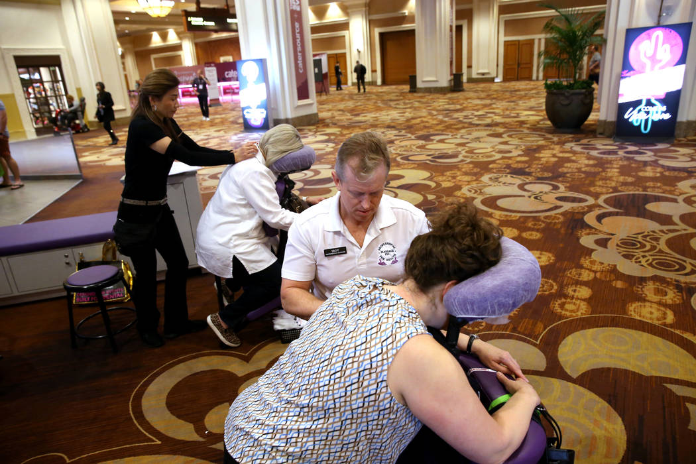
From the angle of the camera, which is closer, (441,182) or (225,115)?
(441,182)

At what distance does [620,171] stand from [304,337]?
5.37 meters

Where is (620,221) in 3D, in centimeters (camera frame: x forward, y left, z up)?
(383, -223, 9)

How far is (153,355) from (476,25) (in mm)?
22788

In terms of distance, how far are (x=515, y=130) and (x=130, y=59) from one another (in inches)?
1113

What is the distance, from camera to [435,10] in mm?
15398

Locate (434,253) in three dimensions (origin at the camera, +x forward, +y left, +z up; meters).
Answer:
(1.08, -0.20, -0.05)

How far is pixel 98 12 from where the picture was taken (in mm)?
12859

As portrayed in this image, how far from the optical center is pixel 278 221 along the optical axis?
2.46 metres

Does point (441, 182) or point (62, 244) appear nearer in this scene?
point (62, 244)

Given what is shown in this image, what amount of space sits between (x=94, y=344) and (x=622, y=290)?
3.16m

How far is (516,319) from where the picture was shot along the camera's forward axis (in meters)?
2.63

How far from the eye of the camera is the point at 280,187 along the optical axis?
101 inches

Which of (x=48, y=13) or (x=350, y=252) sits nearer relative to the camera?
(x=350, y=252)

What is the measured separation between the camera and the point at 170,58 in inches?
1120

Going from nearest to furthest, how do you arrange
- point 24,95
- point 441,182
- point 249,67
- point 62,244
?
1. point 62,244
2. point 441,182
3. point 249,67
4. point 24,95

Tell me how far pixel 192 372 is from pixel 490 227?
1907 mm

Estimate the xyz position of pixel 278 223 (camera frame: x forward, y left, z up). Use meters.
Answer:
(2.46, 0.37, 0.04)

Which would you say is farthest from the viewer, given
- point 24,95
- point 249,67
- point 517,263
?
point 24,95

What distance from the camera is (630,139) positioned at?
695cm

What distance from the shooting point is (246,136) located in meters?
9.79

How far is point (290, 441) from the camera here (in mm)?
1049

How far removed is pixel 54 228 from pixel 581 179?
5017 millimetres
